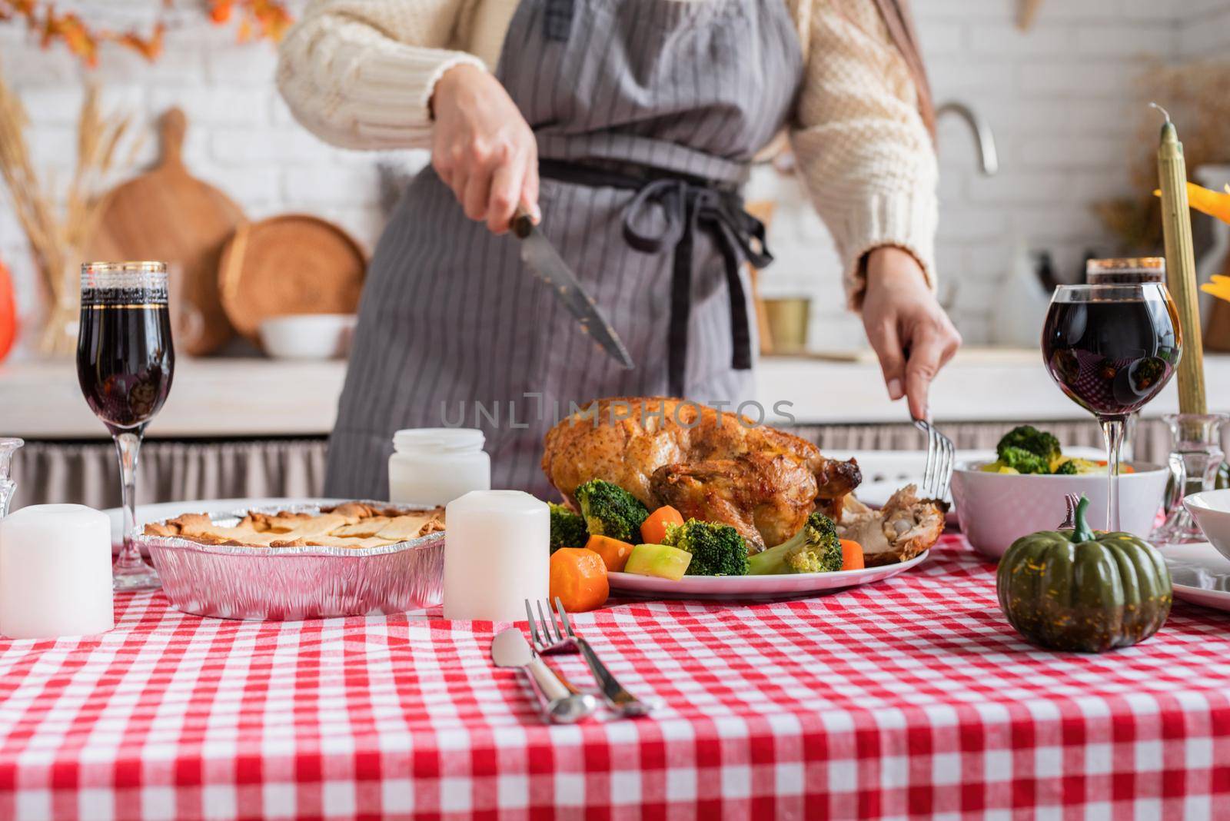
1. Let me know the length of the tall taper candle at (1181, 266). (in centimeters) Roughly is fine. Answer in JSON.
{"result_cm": 25}
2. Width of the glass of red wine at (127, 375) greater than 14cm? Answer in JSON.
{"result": false}
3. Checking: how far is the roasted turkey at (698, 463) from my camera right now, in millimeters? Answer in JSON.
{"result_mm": 1363}
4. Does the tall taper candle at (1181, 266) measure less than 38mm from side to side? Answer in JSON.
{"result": true}
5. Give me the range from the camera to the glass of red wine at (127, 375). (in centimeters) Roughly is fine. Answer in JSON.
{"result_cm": 132}
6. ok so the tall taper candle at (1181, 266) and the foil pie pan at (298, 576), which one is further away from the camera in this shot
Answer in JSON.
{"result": "tall taper candle"}
